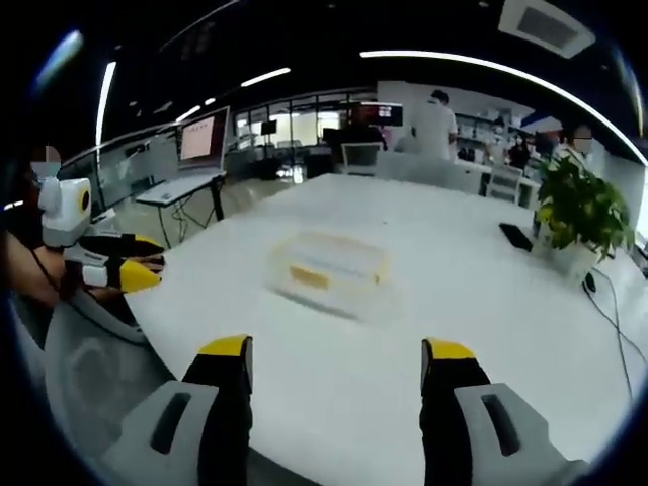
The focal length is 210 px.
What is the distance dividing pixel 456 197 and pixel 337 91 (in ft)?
18.131

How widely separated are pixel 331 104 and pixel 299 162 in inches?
75.89

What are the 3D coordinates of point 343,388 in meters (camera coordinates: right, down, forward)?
(0.012, 0.161, 0.206)

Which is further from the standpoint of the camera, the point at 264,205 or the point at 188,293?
the point at 264,205

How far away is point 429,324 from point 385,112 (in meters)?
3.489

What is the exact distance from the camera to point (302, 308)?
1.056ft

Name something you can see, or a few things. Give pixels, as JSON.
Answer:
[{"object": "container", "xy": [329, 268]}]

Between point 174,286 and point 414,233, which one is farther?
point 414,233

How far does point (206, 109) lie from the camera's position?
4.419m

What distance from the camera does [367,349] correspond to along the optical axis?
25.3 centimetres

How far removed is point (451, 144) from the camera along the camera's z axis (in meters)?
2.098

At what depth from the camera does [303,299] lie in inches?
13.33

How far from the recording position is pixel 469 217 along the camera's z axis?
65.0 cm

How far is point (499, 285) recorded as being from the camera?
1.104 ft

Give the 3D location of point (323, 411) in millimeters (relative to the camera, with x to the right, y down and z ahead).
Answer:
(-10, 176, 179)

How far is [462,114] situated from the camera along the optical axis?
3904 millimetres

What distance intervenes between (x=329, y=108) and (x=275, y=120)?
5.418 ft
